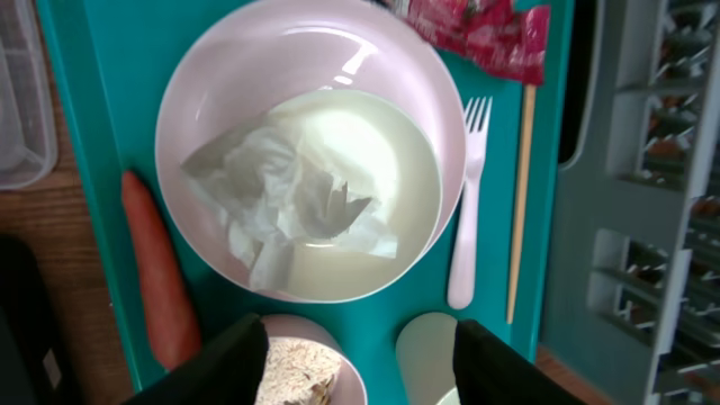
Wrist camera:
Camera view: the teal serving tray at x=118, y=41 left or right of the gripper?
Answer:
left
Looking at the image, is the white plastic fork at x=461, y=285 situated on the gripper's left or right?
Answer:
right
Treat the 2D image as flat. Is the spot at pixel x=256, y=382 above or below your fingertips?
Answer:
below
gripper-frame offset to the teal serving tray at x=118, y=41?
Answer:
left by 13.3 centimetres, then up by 6.5 centimetres, then forward by 14.7 centimetres
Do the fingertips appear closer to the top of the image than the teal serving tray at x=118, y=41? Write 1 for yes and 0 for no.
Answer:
0
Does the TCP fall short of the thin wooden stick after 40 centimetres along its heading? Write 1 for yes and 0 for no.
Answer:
0
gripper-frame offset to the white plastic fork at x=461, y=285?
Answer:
right by 7.7 centimetres, then down by 10.6 centimetres, then forward by 15.3 centimetres
